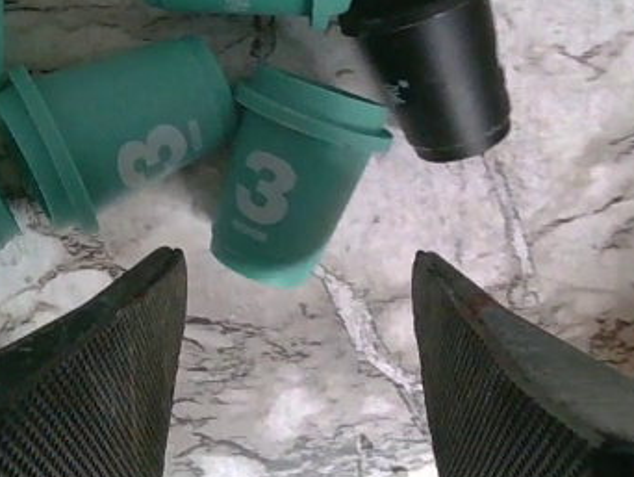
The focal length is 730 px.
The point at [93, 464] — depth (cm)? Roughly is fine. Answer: roughly 9 cm
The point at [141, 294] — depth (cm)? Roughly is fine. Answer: roughly 12 cm
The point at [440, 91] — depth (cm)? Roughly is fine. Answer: roughly 15 cm
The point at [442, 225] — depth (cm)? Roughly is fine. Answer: roughly 19 cm
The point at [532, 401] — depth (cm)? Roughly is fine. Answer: roughly 8 cm
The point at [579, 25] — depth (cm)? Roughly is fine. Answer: roughly 19 cm
